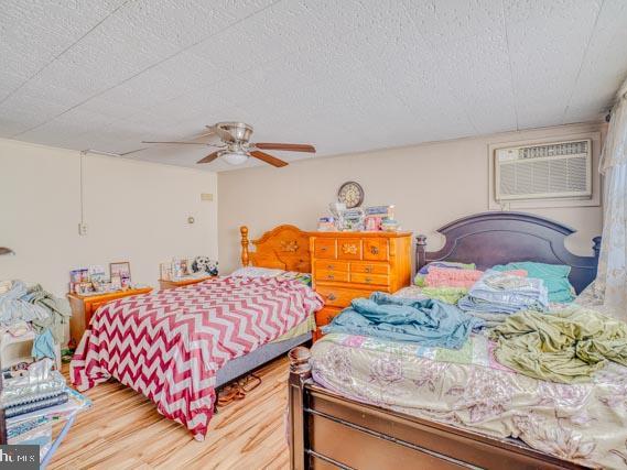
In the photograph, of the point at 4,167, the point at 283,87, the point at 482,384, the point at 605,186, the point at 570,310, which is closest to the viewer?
the point at 482,384

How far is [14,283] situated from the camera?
2999 mm

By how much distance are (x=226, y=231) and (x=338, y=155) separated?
7.53 feet

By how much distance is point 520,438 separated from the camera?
1107 mm

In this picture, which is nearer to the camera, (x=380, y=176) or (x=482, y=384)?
(x=482, y=384)

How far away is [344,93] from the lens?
2096mm

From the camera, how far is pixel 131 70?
5.87ft

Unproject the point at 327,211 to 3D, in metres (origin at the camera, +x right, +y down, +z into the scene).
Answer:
(0.19, -0.30, 4.11)

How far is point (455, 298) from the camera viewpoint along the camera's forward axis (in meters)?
2.34

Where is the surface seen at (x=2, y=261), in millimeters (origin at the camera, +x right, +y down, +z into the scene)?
(-3060, 262, 3101)

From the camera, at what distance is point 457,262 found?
3133 millimetres

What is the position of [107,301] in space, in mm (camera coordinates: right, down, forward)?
(-2267, 729, 3455)

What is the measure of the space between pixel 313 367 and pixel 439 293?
1.40 m

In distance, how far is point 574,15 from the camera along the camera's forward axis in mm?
1322

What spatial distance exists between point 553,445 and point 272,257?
367cm

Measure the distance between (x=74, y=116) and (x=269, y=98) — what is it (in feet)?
5.32

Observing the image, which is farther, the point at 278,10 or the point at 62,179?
the point at 62,179

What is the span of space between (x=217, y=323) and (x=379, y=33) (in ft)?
6.96

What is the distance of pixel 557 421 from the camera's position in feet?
3.48

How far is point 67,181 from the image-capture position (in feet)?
11.6

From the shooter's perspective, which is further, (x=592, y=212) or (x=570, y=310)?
(x=592, y=212)

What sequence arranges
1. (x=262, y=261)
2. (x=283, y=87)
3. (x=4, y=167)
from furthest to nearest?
(x=262, y=261) → (x=4, y=167) → (x=283, y=87)

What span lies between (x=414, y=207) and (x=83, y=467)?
3424 millimetres
